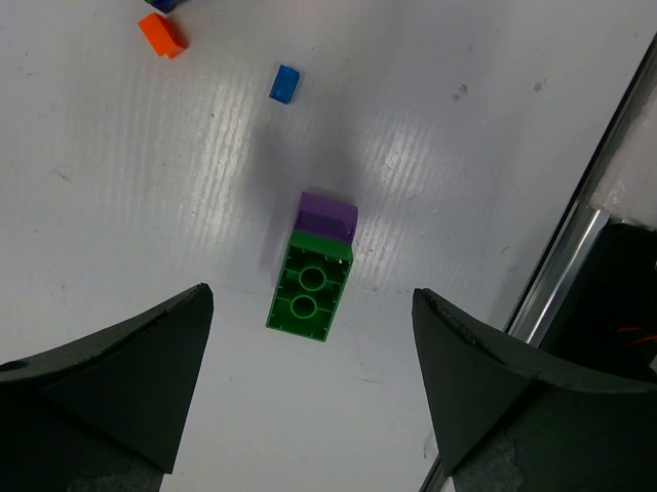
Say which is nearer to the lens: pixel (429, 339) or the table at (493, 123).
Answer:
pixel (429, 339)
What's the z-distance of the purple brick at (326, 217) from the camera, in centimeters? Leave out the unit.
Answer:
21
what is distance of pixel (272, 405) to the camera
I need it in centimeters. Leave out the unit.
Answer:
27
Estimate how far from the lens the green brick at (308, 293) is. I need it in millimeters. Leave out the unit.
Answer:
196
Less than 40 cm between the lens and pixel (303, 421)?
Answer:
yes
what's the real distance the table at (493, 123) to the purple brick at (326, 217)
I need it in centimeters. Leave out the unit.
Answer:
10
